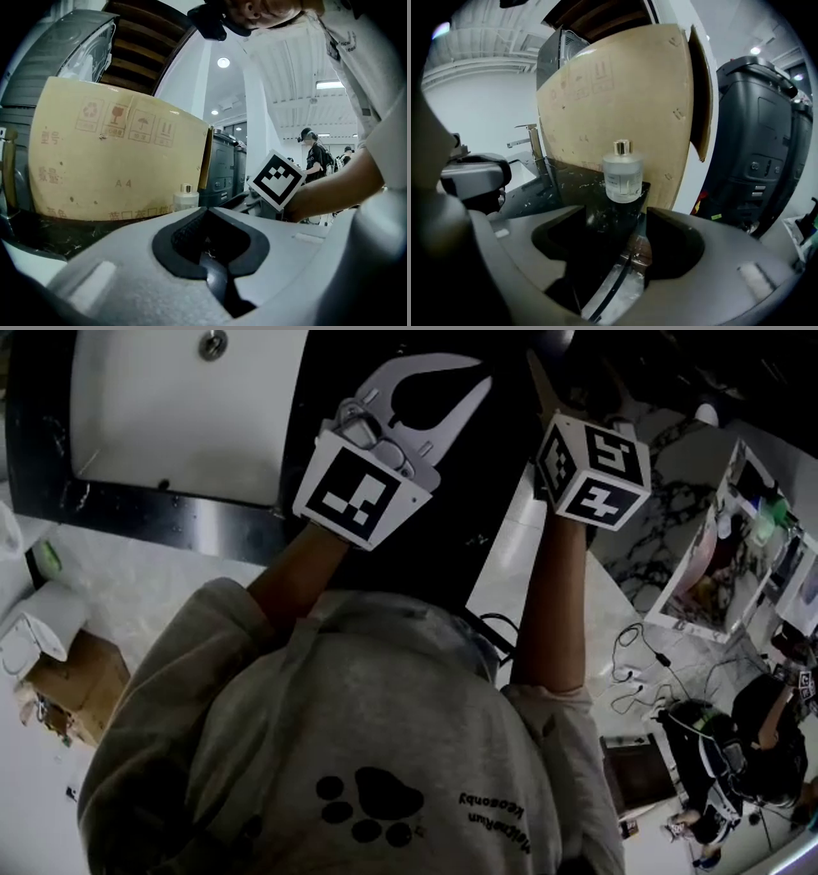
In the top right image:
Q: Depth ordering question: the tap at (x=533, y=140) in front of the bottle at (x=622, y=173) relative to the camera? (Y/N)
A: N
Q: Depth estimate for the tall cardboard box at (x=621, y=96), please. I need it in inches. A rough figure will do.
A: approx. 6 in
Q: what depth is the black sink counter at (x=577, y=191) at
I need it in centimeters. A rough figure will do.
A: approx. 19 cm
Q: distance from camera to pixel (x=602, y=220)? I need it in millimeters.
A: approx. 125 mm
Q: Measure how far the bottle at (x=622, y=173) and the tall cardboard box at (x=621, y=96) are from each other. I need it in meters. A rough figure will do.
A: approx. 0.14 m
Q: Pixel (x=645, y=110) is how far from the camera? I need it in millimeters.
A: approx. 157 mm
